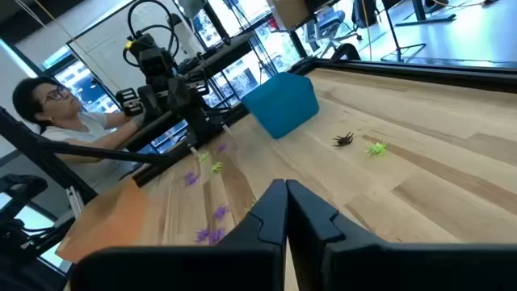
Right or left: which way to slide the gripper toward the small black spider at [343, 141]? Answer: Right.
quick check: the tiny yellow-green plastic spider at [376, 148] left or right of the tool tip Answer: Right.
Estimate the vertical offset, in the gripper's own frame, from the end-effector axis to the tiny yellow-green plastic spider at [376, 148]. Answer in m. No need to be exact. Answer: 0.07 m down.
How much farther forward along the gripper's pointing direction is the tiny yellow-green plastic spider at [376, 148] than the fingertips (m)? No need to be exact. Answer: About 0.23 m.
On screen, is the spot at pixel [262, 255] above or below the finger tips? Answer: Below.
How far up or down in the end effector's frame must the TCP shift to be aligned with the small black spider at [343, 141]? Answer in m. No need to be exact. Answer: 0.08 m down.
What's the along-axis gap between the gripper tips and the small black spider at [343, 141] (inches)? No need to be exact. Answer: About 11 in.
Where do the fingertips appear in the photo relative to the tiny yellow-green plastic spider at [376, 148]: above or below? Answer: Below.
